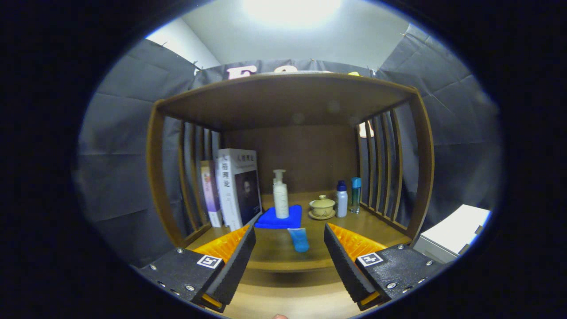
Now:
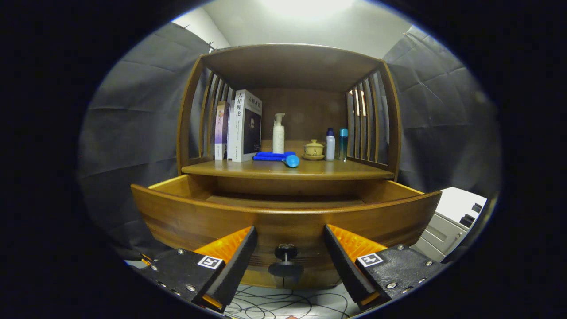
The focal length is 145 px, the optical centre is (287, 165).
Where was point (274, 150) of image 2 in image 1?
[278, 213]
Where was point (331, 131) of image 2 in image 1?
[342, 185]
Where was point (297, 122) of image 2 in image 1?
[301, 170]
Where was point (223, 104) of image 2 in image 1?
[206, 166]
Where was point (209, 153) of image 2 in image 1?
[204, 223]
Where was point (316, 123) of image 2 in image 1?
[323, 168]
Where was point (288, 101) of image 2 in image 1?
[288, 144]
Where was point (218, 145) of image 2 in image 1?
[212, 213]
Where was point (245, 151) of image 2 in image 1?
[244, 222]
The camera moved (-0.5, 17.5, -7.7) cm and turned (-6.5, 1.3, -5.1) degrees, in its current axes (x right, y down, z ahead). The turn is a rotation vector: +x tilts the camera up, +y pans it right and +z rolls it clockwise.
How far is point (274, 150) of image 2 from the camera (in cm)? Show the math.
In image 1: (278, 213)
Lens distortion: too large to triangulate
Depth ≈ 51.5 cm
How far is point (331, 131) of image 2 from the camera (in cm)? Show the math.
In image 1: (342, 185)
Lens distortion: too large to triangulate
Depth ≈ 49.1 cm
